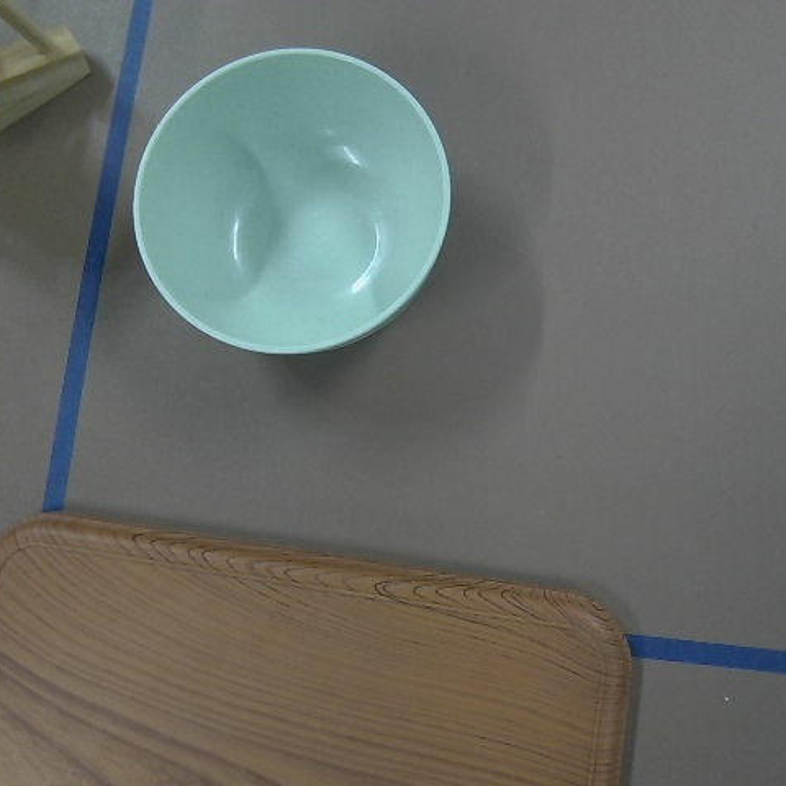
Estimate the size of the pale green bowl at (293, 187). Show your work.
Physical size ≈ 13.5 cm
Edges: (135, 201), (449, 201)
Size in pixels = 449 − 135 = 314 px
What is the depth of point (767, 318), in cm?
36.4
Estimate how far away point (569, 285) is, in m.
0.370
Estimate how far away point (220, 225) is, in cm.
36.2
